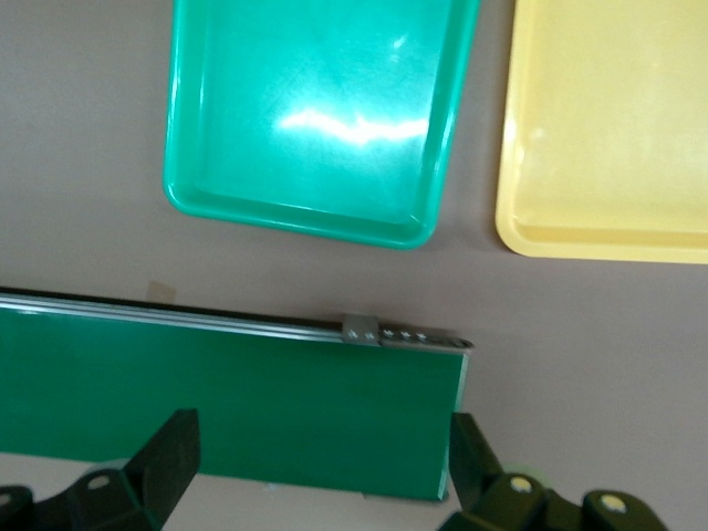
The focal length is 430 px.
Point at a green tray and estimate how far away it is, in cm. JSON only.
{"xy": [313, 107], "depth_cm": 39.3}
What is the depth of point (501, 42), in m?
0.373
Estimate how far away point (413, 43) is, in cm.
37.7
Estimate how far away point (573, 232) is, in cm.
39.9
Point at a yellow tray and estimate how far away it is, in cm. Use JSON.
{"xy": [605, 149], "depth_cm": 38.8}
